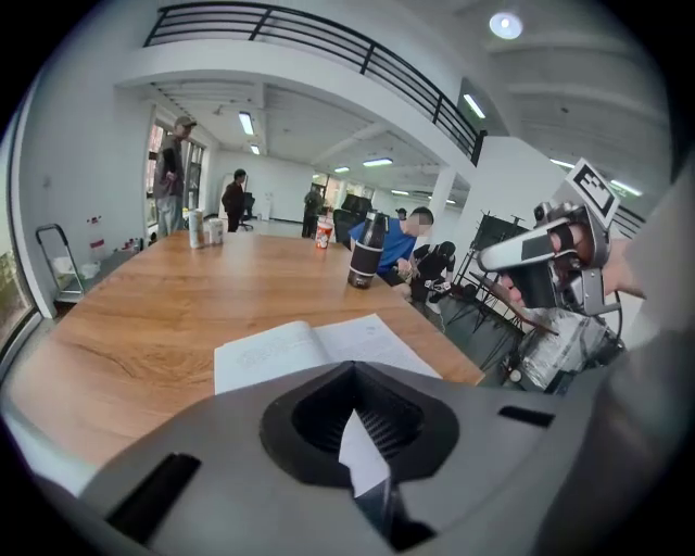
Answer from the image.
Query: Distance of the spot at pixel (365, 163) from camera < 200 cm? Return a boolean.
Result: false
Query: So which is further, the spot at pixel (323, 278) or the spot at pixel (245, 241)?
Result: the spot at pixel (245, 241)
Query: Is it more than 10 cm from the camera to the spot at pixel (273, 374)? Return a boolean.
Result: true
Query: how far the spot at pixel (323, 278) from the spot at pixel (245, 241)
Report lengths in centimetres.
Result: ~47 cm
Query: As seen in the photo, which lies farther from the camera: the spot at pixel (469, 241) or the spot at pixel (478, 312)?
Result: the spot at pixel (469, 241)
Query: What's the depth of the spot at pixel (476, 344) in this frame in centimetres?
Result: ~166 cm
Query: For the log: distance between the spot at pixel (469, 241) and the spot at pixel (478, 312) in centimetres?
Result: ~147 cm
